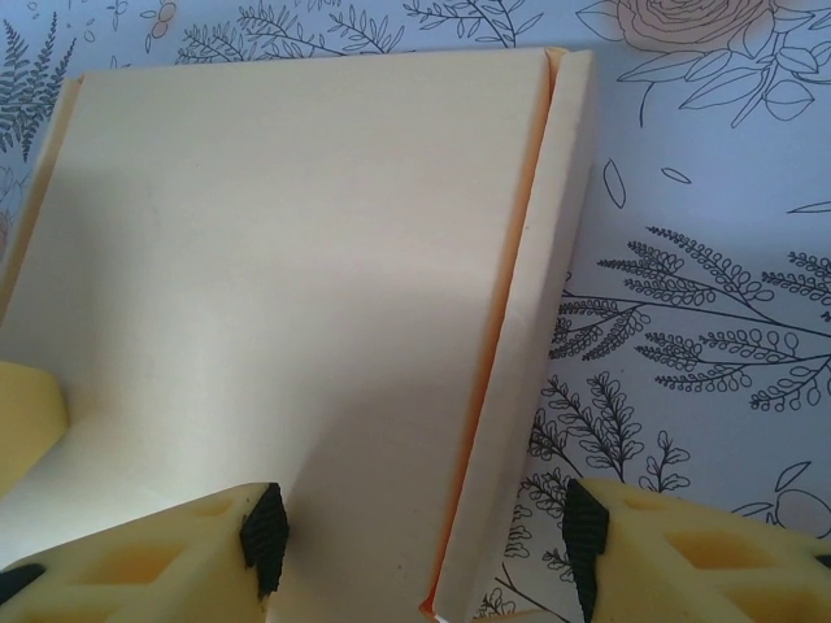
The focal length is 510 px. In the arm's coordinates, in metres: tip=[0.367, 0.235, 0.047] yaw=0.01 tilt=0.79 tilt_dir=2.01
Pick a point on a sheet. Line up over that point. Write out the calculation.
Sheet: at (688, 388)
Where the gripper would land: (425, 504)
Offset right in the image ≈ 0.049 m
Offset up in the image ≈ 0.022 m
Image right, in the arm's axes = (cos(yaw), sin(yaw)) = (cos(0.01), sin(0.01)) = (1.000, 0.010)
Image up, in the arm's axes = (-sin(yaw), cos(yaw)) = (-0.010, 1.000)
Move = offset right × image right + offset up × image up = 0.049 × (1.000, 0.010) + 0.022 × (-0.010, 1.000) = (0.049, 0.022) m
New position = tip + move = (0.367, 0.235) + (0.049, 0.022) = (0.416, 0.257) m
Distance to move = √(0.049² + 0.022²) = 0.054 m
Already lined up (within 0.02 m)? 0.054 ≥ 0.02, so no
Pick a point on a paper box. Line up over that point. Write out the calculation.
Paper box: at (290, 275)
Where the gripper would land: (425, 504)
Offset right in the image ≈ -0.029 m
Offset up in the image ≈ 0.046 m
Image right, in the arm's axes = (cos(yaw), sin(yaw)) = (cos(0.01), sin(0.01)) = (1.000, 0.010)
Image up, in the arm's axes = (-sin(yaw), cos(yaw)) = (-0.010, 1.000)
Move = offset right × image right + offset up × image up = -0.029 × (1.000, 0.010) + 0.046 × (-0.010, 1.000) = (-0.029, 0.046) m
New position = tip + move = (0.367, 0.235) + (-0.029, 0.046) = (0.338, 0.281) m
Distance to move = √((-0.029)² + 0.046²) = 0.054 m
Already lined up (within 0.02 m)? 0.054 ≥ 0.02, so no
